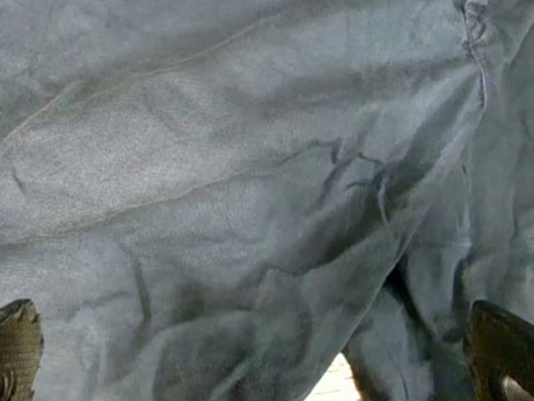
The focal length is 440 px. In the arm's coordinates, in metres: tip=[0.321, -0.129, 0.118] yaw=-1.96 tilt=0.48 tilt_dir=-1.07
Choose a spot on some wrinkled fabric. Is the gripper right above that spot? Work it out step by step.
Wrinkled fabric: pixel (228, 124)
Where the gripper would land: (172, 210)
Offset right in the image ~ 0.029 m
Offset up in the image ~ 0.043 m
Image right, in the arm's axes = (cos(yaw), sin(yaw)) = (cos(-1.96), sin(-1.96)) = (-0.379, -0.925)
Image up, in the arm's axes = (-sin(yaw), cos(yaw)) = (0.925, -0.379)
Move = offset right * image right + offset up * image up = 0.029 * (-0.379, -0.925) + 0.043 * (0.925, -0.379) = (0.029, -0.043) m
Goal = tip + move = (0.321, -0.129) + (0.029, -0.043) = (0.350, -0.172) m
Length of the move = sqrt(0.029**2 + (-0.043)**2) = 0.052 m
Lined up (within 0.02 m)? 0.052 >= 0.02, so no
